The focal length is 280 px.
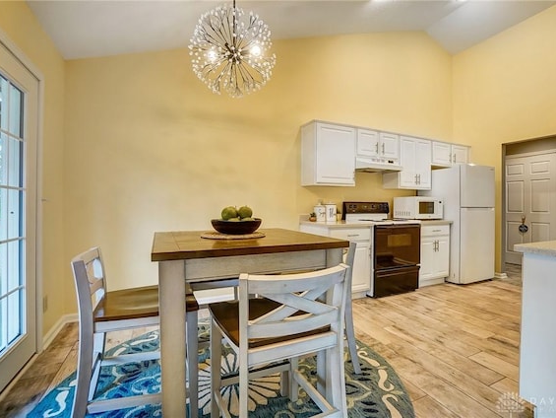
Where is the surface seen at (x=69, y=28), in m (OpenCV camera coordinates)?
(-1.61, -1.40, 2.28)

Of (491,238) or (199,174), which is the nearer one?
(199,174)

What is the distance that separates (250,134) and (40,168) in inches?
76.5

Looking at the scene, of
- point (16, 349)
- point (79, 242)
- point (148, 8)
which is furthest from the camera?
point (79, 242)

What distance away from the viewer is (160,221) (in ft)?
9.85

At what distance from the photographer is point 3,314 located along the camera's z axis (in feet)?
5.85

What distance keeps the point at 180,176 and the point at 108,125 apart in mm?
797

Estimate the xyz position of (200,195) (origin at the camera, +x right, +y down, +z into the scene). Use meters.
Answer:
(-0.84, -0.14, 3.14)

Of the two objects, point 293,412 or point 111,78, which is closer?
point 293,412

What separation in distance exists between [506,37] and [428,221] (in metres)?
3.06

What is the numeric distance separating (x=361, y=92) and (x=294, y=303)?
12.4 ft

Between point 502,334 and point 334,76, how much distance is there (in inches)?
135

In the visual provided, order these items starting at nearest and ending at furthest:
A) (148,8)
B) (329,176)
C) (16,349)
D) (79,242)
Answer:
(16,349), (148,8), (79,242), (329,176)

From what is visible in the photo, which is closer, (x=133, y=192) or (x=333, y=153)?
(x=133, y=192)

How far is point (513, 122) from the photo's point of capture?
4.05 m

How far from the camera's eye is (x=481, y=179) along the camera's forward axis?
389 centimetres

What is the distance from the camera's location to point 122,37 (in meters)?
2.57

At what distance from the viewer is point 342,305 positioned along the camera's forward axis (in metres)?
1.14

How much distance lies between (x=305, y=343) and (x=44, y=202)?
2.27 m

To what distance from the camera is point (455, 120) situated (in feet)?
15.8

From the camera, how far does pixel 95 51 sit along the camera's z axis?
8.73 ft

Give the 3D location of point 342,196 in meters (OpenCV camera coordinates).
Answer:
(0.90, -0.17, 3.88)

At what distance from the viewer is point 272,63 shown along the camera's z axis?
7.12ft
